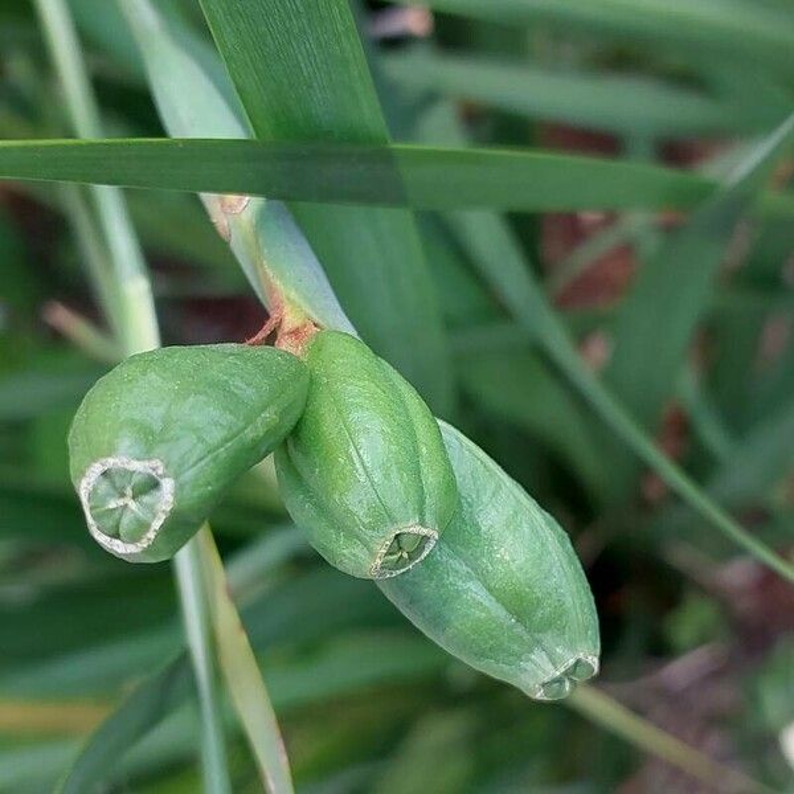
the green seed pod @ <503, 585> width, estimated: 1.9 cm
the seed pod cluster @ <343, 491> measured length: 5.7 cm
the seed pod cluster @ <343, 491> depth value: 16.8 cm
